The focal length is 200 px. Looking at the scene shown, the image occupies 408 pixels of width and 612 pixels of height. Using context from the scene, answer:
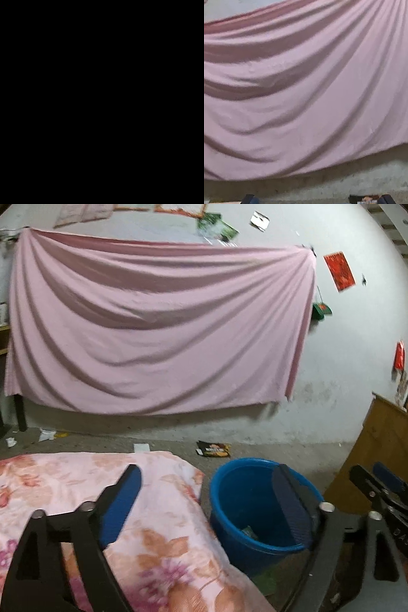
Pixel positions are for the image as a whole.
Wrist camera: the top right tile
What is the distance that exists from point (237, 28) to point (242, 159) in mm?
749

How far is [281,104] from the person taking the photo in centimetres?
107.2

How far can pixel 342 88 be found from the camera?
40.93 inches

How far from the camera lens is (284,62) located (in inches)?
41.51

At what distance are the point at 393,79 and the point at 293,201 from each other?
0.952 meters

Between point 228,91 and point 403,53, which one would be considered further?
point 228,91

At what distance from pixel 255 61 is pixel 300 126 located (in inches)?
17.34

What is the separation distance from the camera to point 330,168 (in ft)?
3.714

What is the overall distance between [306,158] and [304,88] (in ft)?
1.234

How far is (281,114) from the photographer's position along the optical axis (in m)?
1.070

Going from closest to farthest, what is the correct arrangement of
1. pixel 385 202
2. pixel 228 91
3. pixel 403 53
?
pixel 385 202, pixel 403 53, pixel 228 91

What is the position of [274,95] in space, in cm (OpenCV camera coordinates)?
(-17.2, -3.8, 107.8)

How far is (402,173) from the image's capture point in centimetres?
110.0

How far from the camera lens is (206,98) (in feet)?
3.587

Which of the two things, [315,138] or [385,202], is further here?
[315,138]

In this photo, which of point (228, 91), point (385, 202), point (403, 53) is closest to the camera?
point (385, 202)

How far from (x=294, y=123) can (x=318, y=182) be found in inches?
16.08

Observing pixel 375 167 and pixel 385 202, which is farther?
pixel 375 167

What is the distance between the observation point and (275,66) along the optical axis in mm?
1059

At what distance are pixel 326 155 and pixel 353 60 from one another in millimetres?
537

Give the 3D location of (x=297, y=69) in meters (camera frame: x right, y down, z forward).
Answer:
(-0.043, -0.173, 1.049)

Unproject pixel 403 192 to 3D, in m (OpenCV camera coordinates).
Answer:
(0.639, 0.567, 1.093)

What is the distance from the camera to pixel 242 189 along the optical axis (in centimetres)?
118.3
